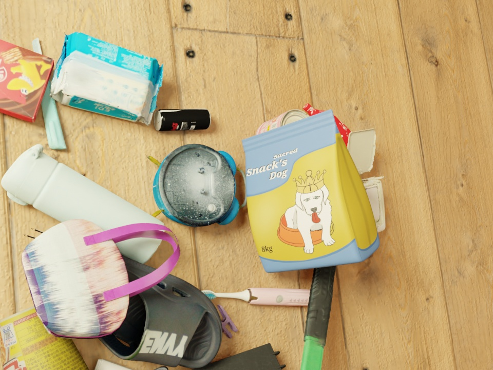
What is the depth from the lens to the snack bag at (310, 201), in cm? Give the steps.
Edge pixels: (280, 127), (326, 267)
Actual span parallel to the image plane ≈ 21.4 cm
Apparent span = √((326 − 280)² + (267 − 127)²) = 147 px
Focal length ≈ 470 px
Distance = focal length × actual span ÷ apparent span = 470 × 21.4 ÷ 147 = 68.4 cm
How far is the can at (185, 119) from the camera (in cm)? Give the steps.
Edge pixels: (153, 120), (210, 118)
Actual span parallel to the image plane ≈ 8.5 cm
Apparent span = √((210 − 153)² + (120 − 118)²) = 57 px
Distance = focal length × actual span ÷ apparent span = 470 × 8.5 ÷ 57 = 70.1 cm
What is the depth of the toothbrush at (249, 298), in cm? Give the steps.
Edge pixels: (204, 294), (309, 298)
Actual span parallel to the image plane ≈ 16.0 cm
Apparent span = √((309 − 204)² + (298 − 294)²) = 105 px
Distance = focal length × actual span ÷ apparent span = 470 × 16.0 ÷ 105 = 71.6 cm
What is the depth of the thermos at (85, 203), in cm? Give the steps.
Edge pixels: (12, 164), (153, 254)
Actual span parallel to the image plane ≈ 21.6 cm
Apparent span = √((153 − 12)² + (254 − 164)²) = 167 px
Distance = focal length × actual span ÷ apparent span = 470 × 21.6 ÷ 167 = 60.8 cm
